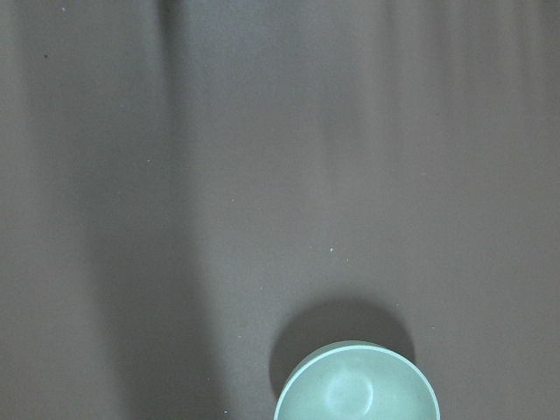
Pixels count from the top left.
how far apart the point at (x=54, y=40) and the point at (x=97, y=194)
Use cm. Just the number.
13.8
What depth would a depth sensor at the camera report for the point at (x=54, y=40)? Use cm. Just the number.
35.0
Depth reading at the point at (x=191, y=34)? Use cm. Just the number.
35.6
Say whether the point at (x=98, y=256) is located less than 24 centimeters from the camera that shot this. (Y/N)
N
